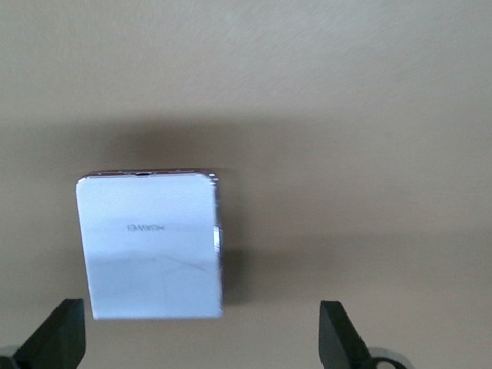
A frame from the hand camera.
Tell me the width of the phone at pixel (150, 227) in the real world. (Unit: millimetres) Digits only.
73
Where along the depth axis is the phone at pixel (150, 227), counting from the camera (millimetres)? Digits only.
212
